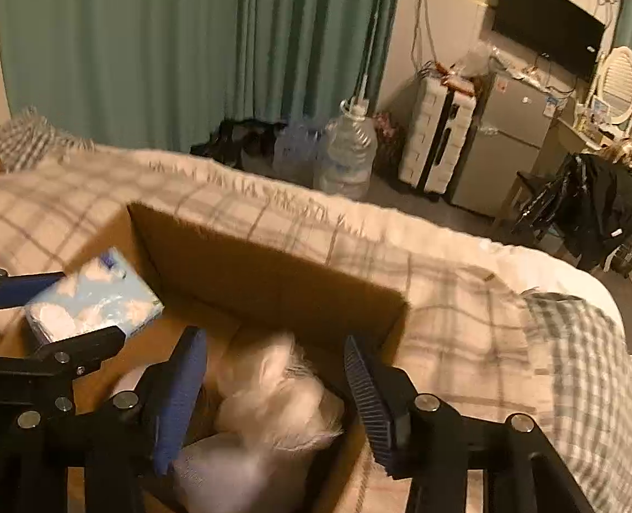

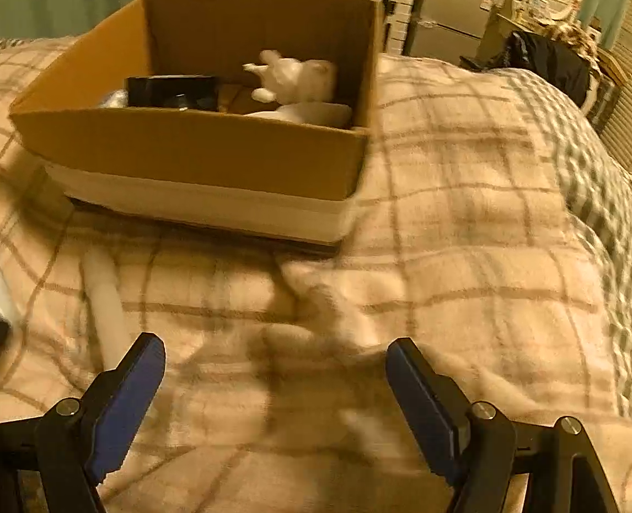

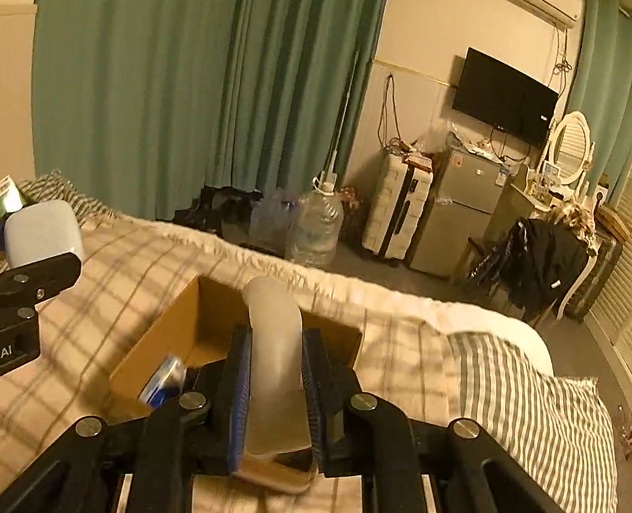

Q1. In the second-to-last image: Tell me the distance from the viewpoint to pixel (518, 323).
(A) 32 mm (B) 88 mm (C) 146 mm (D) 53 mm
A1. C

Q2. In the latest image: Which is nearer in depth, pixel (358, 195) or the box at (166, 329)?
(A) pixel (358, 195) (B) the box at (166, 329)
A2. B

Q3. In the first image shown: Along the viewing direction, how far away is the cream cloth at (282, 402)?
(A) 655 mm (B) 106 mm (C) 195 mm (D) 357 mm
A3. C

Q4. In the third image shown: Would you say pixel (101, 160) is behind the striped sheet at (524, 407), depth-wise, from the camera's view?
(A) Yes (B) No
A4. A

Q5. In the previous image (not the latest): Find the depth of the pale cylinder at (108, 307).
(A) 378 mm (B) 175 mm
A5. B

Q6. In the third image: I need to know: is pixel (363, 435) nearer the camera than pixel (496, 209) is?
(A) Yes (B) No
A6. A

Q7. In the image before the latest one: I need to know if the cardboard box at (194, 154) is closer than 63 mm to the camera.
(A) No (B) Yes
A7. A

